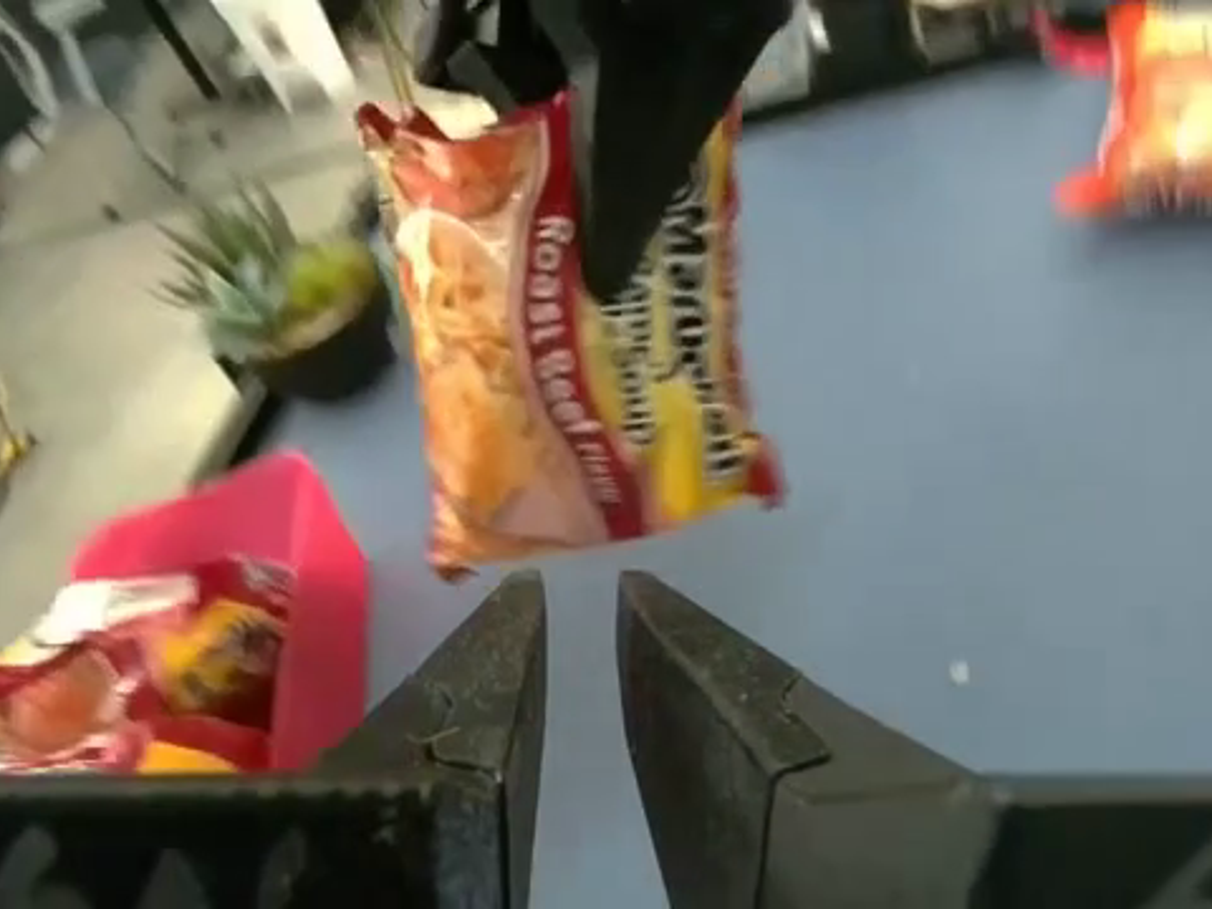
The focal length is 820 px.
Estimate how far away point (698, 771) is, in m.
0.073
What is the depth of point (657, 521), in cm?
21.8
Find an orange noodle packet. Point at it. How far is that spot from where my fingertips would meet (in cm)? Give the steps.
Where the fingertips would meet: at (583, 606), depth ≈ 11.0 cm
Orange noodle packet: at (597, 445), depth ≈ 21.6 cm
Forward = object depth − fingertip depth = 21.6 − 11.0 = 10.6 cm
Right of the fingertips ≈ 1.4 cm
Down from the fingertips ≈ -2.4 cm
Distance = √(forward² + right² + down²) = √(10.6² + 1.4² + (-2.4)²) = 11.0 cm
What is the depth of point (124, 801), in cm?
3.5
